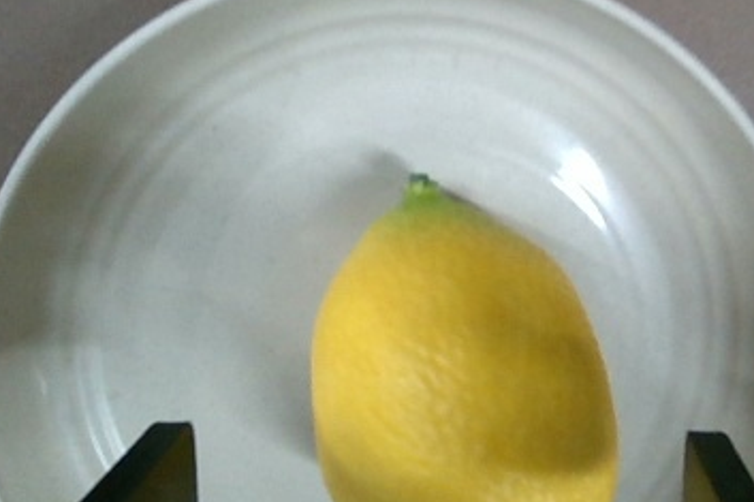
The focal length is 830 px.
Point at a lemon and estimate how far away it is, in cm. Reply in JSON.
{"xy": [462, 415], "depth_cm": 15.4}
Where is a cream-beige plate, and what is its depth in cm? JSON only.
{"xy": [189, 212], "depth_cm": 19.6}
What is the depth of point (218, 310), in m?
0.202
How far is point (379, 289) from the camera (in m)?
0.167
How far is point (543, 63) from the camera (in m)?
0.194
